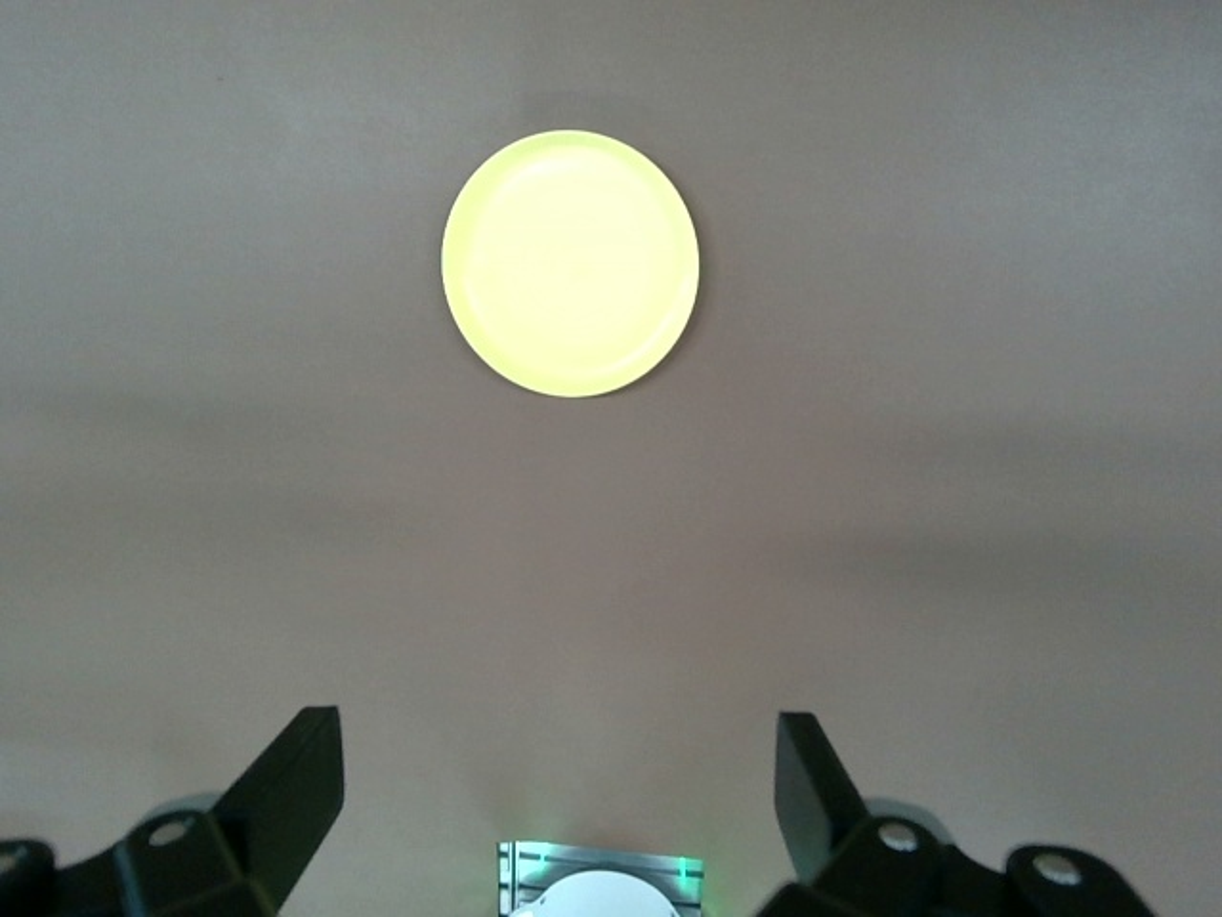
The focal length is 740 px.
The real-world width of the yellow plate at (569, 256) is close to 186 millimetres.
